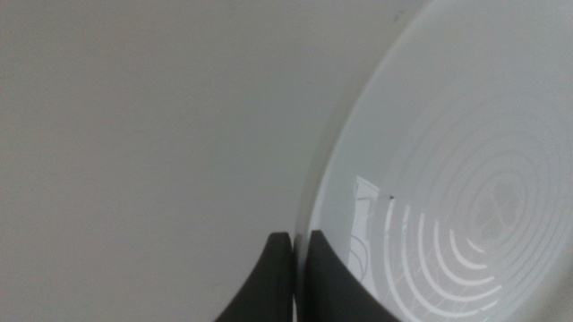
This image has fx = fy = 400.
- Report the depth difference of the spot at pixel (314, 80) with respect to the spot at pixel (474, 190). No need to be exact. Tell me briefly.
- 143 millimeters more distance.
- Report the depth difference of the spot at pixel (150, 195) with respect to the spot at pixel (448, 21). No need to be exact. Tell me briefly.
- 143 millimeters more distance.
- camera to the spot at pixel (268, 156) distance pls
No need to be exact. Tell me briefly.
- About 277 millimeters.
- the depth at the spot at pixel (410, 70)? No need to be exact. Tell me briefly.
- Close to 120 millimeters.
